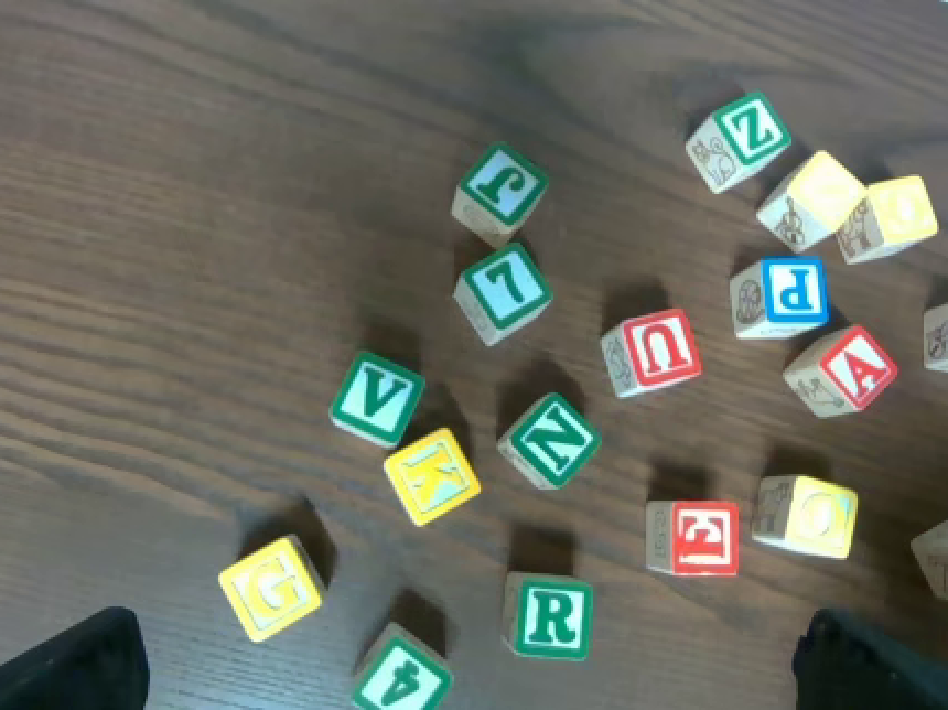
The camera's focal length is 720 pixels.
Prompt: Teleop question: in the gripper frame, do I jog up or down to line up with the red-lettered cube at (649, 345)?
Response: down

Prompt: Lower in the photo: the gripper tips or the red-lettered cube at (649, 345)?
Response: the gripper tips

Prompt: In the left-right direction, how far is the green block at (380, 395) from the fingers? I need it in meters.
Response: 0.034 m left

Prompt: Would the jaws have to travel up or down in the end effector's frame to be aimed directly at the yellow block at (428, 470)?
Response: down

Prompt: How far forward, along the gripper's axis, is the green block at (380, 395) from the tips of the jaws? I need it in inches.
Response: 7.4 in

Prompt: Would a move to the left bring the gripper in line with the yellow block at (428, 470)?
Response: yes

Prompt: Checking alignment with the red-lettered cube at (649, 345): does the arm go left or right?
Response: right

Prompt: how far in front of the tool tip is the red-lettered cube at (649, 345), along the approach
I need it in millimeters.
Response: 215 mm

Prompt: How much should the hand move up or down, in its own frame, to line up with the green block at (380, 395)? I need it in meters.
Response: 0.054 m down

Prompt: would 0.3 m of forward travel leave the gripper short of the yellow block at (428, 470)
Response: no

